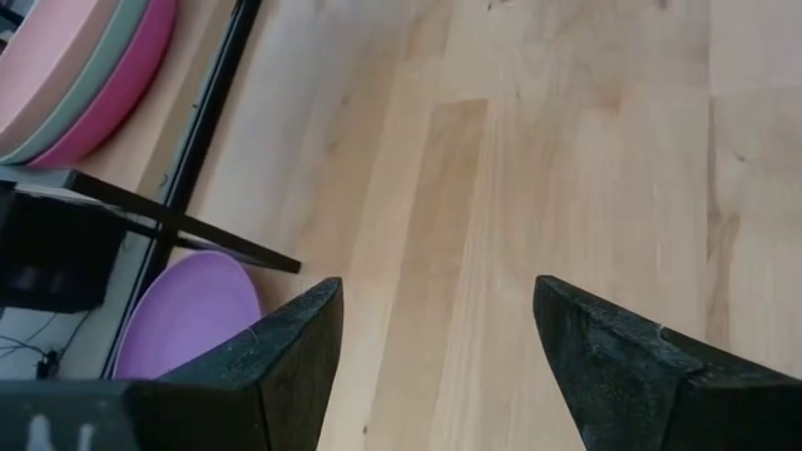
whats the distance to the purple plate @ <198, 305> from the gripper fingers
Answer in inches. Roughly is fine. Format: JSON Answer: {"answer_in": 14}
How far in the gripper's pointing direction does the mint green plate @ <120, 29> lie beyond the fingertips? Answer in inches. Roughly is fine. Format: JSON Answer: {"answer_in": 6}
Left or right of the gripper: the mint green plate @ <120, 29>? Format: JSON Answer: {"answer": "left"}
